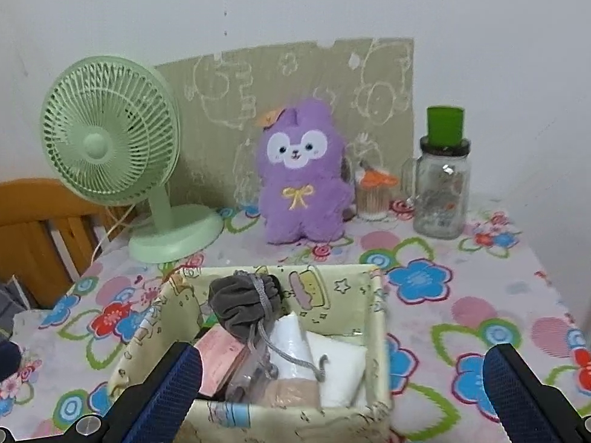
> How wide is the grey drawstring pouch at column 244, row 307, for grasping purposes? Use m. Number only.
0.061
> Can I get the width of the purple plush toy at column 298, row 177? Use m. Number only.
0.124
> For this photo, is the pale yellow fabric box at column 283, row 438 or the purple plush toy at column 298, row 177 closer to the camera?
pale yellow fabric box
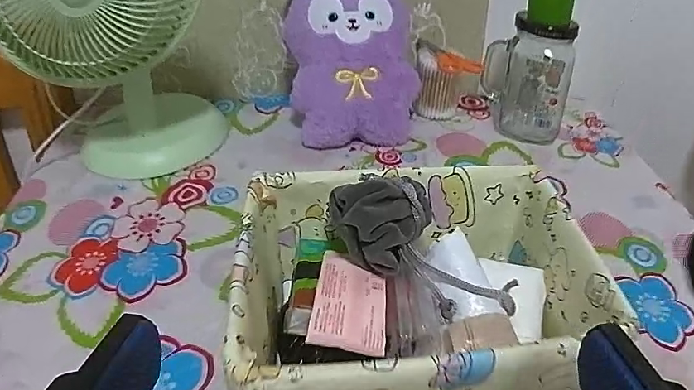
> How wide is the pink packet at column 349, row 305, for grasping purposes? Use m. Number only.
0.040
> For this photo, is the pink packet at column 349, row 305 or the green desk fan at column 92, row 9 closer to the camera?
pink packet
